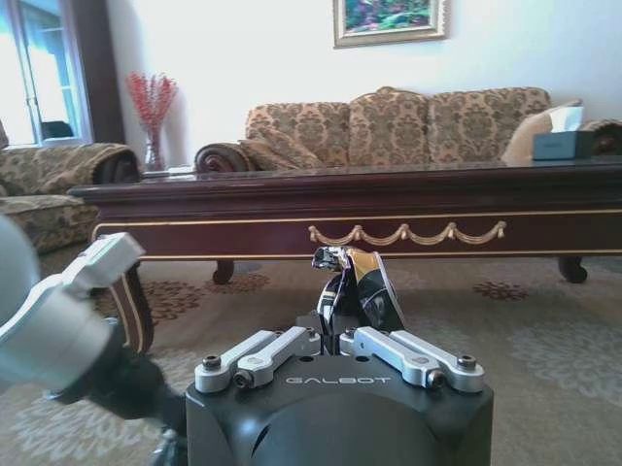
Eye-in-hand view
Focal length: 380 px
What's the distance to the spot at pixel column 186, row 44 from the camera position?
Answer:
Around 3.02 m.
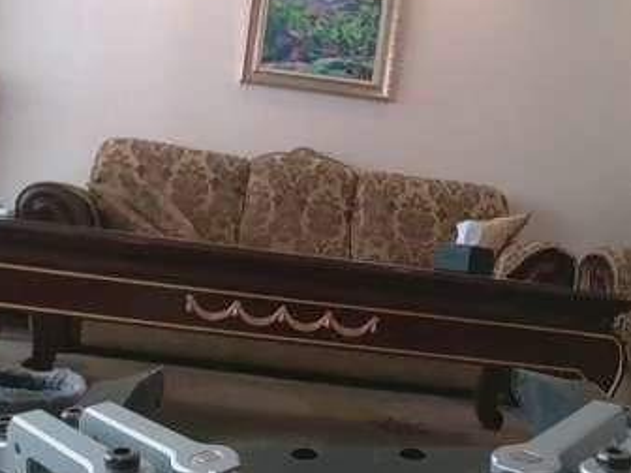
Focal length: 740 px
What's the distance to the spot at pixel column 502, row 228 from the camera position?
Answer:
Around 3.21 m.
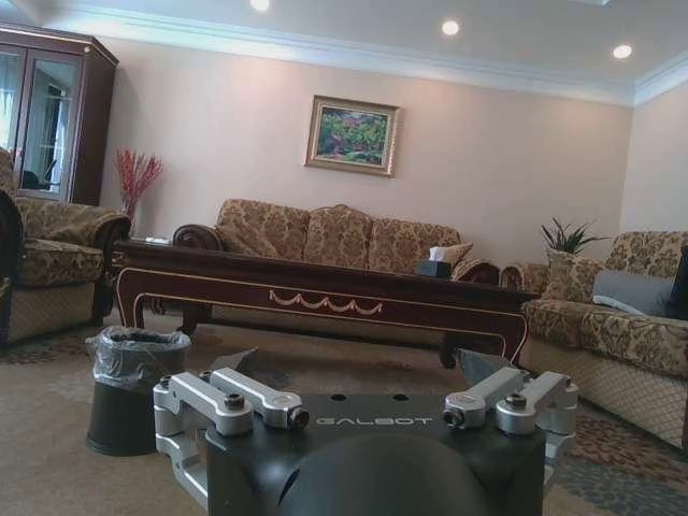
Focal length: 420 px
What's the distance to the spot at pixel column 350, row 172 from the camera position?
Answer:
Around 3.87 m.
